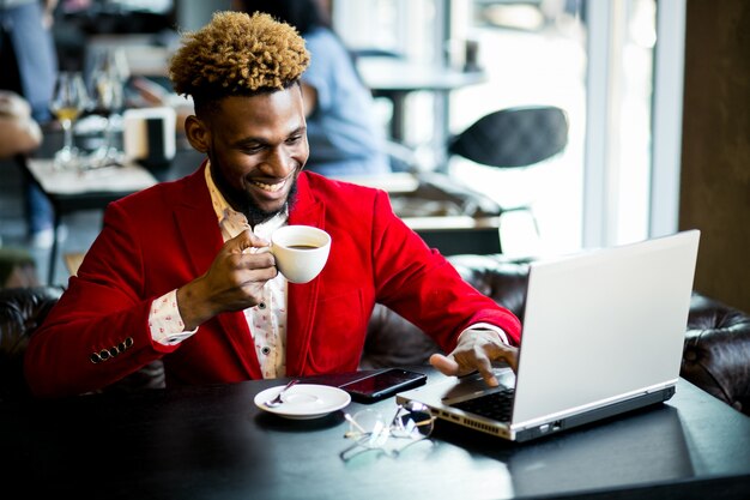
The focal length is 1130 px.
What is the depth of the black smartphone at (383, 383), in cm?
193.5
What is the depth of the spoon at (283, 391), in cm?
182.0
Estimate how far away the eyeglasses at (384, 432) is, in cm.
173.1
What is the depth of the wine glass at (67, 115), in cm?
413.7
